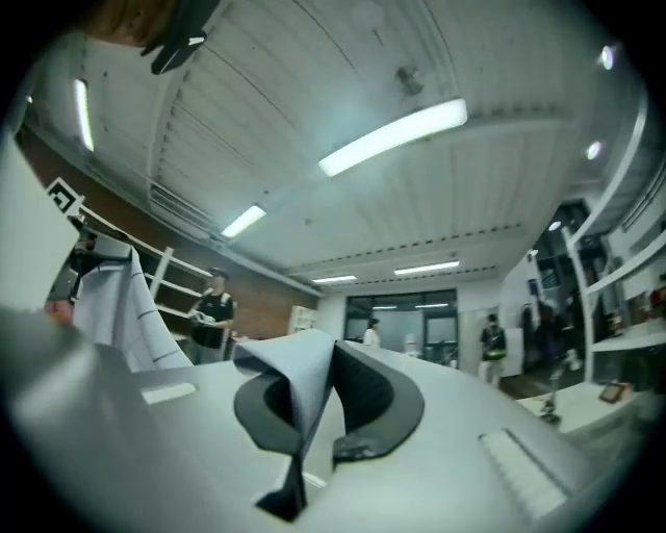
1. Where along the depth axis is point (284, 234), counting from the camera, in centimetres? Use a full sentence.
The estimated depth of point (284, 234) from the camera is 291.9 centimetres.
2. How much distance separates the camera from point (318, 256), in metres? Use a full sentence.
Measured from the camera, point (318, 256) is 3.612 metres away.
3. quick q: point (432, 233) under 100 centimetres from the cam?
No
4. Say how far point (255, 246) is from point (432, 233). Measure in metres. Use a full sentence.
The Euclidean distance from point (255, 246) to point (432, 233) measures 3.653 metres.
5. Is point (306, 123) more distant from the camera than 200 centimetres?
No
